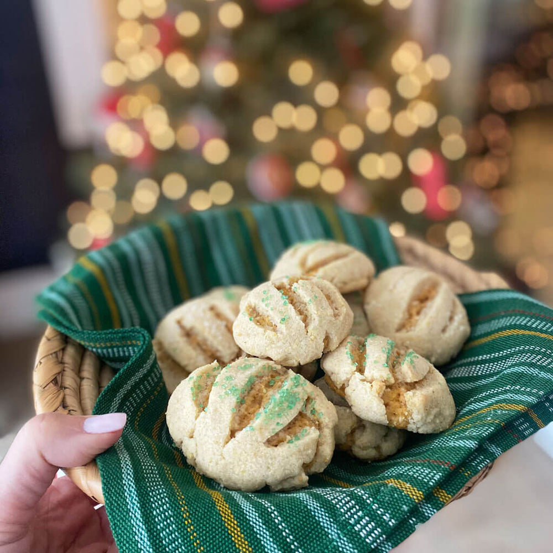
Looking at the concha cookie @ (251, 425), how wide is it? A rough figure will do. roughly 7 cm
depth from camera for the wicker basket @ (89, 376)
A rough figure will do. roughly 34 cm
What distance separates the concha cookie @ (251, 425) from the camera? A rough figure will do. roughly 30 cm
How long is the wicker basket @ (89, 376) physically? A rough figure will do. roughly 21 cm
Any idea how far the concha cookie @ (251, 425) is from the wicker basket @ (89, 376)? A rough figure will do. roughly 9 cm
